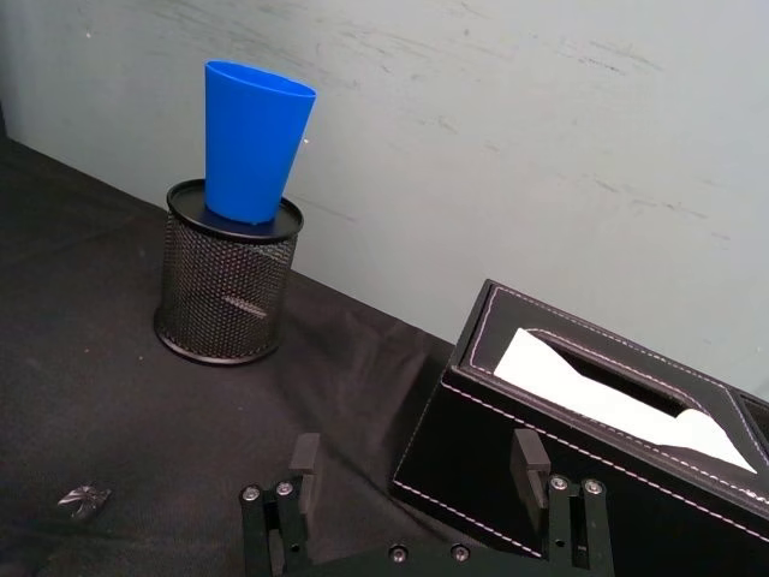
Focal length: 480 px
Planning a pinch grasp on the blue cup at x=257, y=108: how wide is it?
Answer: About 5.0 cm.
